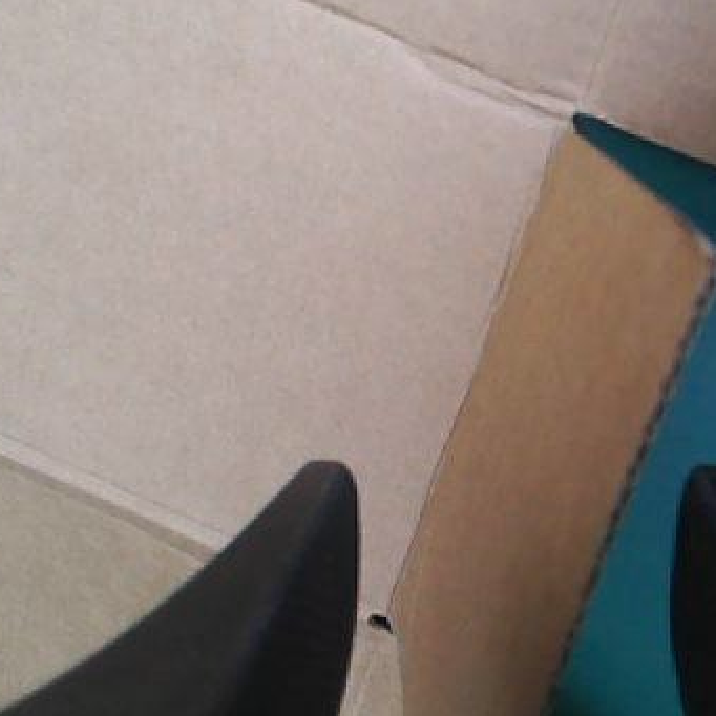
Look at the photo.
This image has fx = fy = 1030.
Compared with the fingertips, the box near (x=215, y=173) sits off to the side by 5 centimeters to the left.
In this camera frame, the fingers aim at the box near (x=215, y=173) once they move up.
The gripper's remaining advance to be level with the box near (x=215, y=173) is 8 centimeters.
